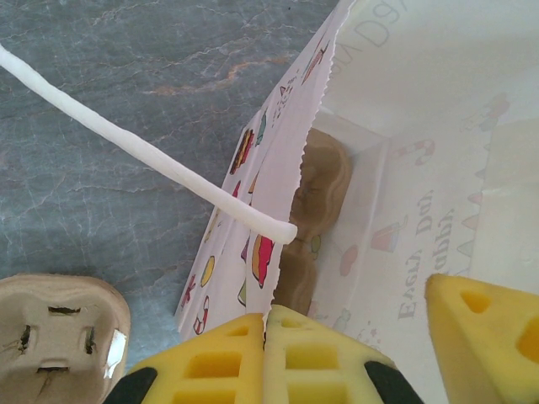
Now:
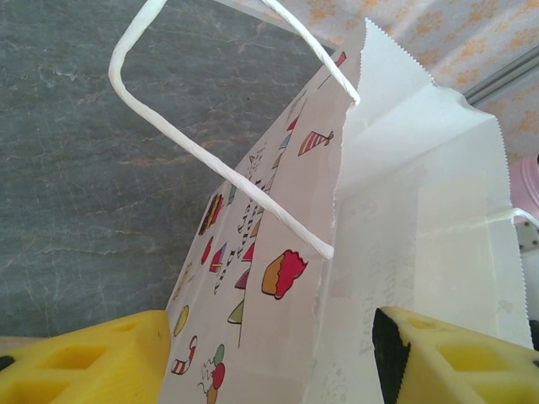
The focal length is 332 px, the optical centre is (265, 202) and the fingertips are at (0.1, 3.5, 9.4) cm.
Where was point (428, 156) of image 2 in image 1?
[512, 82]
